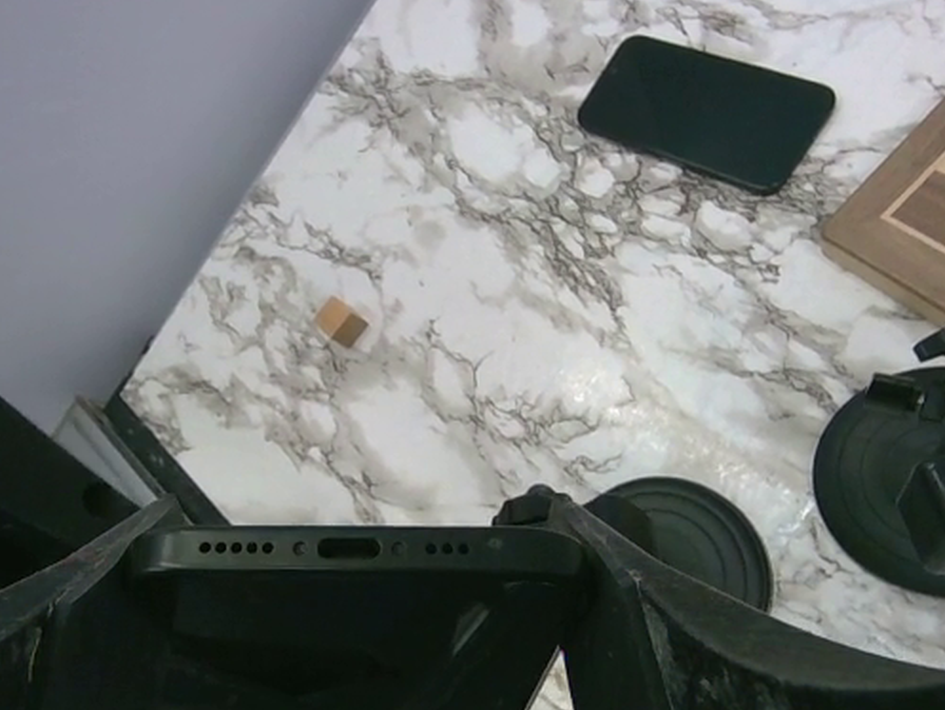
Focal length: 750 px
[INFO] width (the phone near [738, 122]): 7.2 cm
[INFO] the small wooden cube near [337, 320] to the chessboard near [919, 231] dist: 35.8 cm
[INFO] the phone near [738, 122] z-depth: 45.2 cm
[INFO] more distant of the small wooden cube / the chessboard: the small wooden cube
